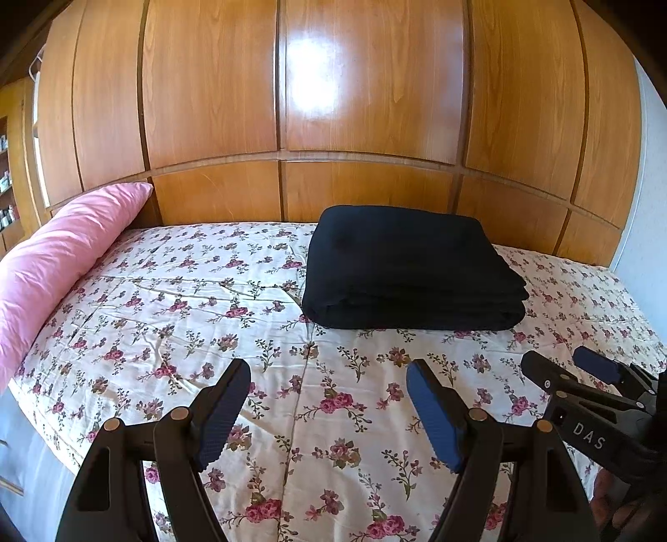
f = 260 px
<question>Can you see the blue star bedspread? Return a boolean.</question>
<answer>false</answer>
